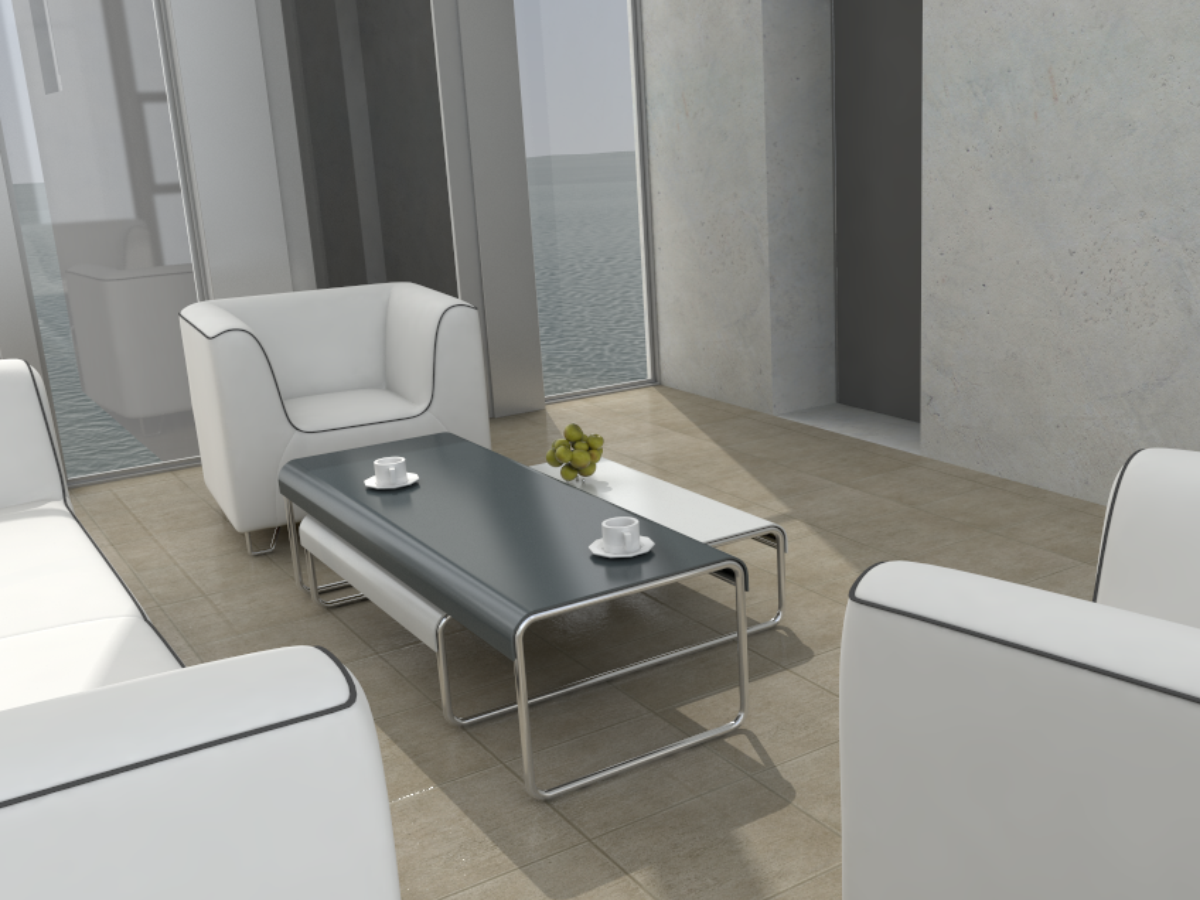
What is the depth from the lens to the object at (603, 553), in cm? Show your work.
Edge pixels: (589, 551), (654, 544)
True size parallel to the image plane ~ 13.3 cm
Size in the image = sqrt((654 - 589)**2 + (551 - 544)**2) = 65 px
Focal length ~ 1250 px
Depth = focal length * true size / size in the image = 1250 * 13.3 / 65 = 255.8 cm
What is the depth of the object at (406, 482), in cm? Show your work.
Edge pixels: (363, 485), (419, 479)
True size parallel to the image plane ~ 13.8 cm
Size in the image = sqrt((419 - 363)**2 + (485 - 479)**2) = 56 px
Depth = focal length * true size / size in the image = 1250 * 13.8 / 56 = 308.0 cm
